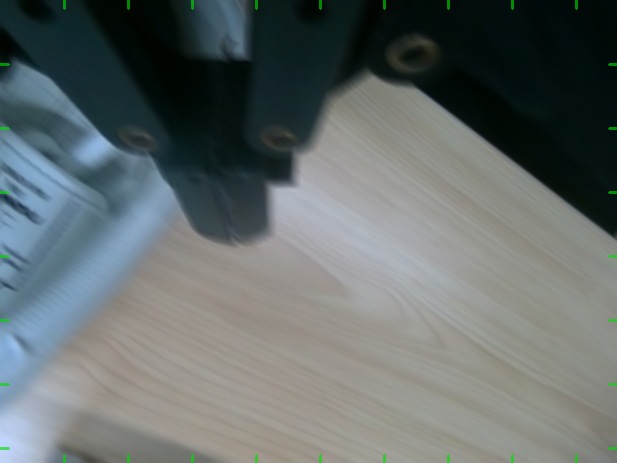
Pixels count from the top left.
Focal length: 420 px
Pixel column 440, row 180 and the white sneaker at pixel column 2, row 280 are 7.6 in apart.
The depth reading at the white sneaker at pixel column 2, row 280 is 6.0 in.
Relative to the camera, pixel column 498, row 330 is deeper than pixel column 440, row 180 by 1.8 in.
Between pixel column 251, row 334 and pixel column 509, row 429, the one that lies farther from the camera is pixel column 509, row 429.
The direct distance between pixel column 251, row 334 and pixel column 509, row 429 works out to 7.6 in.
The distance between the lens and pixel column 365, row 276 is 8.9 in.
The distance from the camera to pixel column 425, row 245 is 8.7 in.
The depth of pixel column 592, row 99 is 7.9 in.
